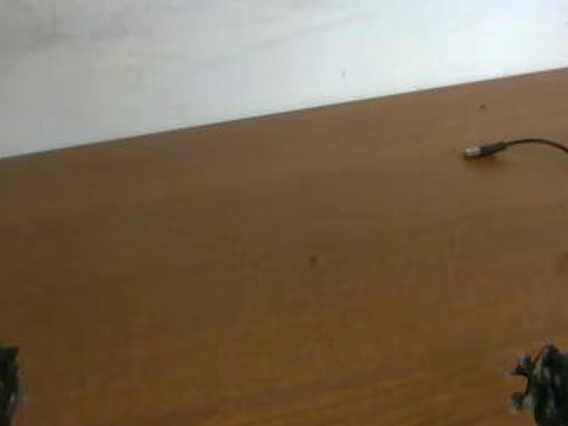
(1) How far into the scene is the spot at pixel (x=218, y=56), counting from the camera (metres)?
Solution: approximately 0.592 metres
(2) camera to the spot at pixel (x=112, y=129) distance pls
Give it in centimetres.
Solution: approximately 62.3 centimetres
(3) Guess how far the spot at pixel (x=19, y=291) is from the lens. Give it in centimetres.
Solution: approximately 41.1 centimetres
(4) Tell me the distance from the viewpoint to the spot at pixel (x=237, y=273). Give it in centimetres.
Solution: approximately 39.9 centimetres
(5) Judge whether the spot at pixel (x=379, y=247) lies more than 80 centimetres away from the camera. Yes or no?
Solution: no
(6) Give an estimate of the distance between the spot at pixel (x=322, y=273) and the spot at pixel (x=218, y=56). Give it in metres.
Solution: approximately 0.311 metres
